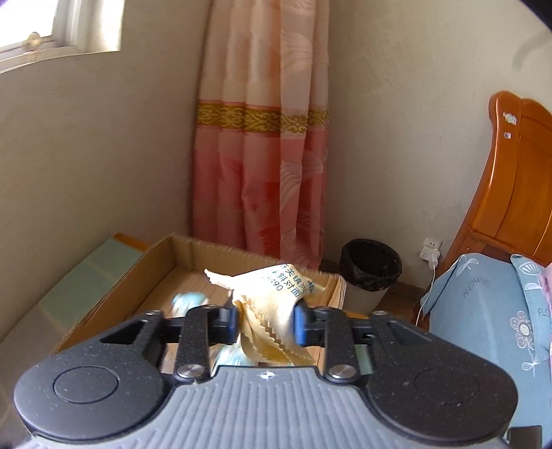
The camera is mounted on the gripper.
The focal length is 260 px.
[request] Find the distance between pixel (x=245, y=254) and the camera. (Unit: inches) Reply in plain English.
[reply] About 12.8 inches from the camera.
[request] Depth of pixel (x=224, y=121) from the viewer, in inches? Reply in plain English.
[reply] About 22.4 inches.
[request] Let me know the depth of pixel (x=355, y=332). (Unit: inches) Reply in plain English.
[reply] The depth is 3.3 inches.
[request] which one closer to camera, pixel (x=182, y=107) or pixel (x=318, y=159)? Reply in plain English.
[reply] I'd say pixel (x=182, y=107).
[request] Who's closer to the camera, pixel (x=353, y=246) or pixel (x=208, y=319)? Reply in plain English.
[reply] Going with pixel (x=208, y=319).
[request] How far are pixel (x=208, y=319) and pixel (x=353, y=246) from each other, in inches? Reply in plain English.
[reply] It's about 39.4 inches.
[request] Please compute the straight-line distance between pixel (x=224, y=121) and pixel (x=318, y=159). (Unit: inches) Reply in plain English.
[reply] Best guess: 11.6 inches.
